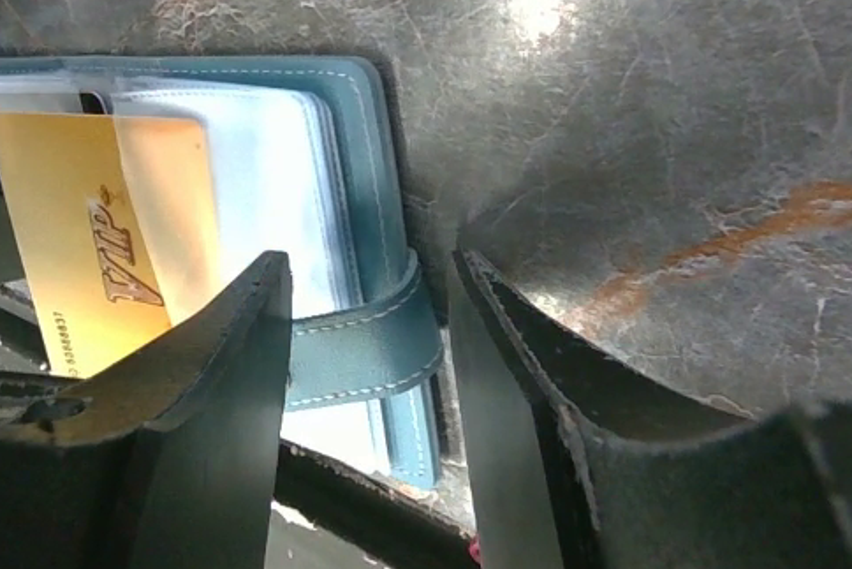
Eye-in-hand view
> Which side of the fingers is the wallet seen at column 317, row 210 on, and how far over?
left by 0.4 inches
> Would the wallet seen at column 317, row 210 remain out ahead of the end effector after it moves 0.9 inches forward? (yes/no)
no
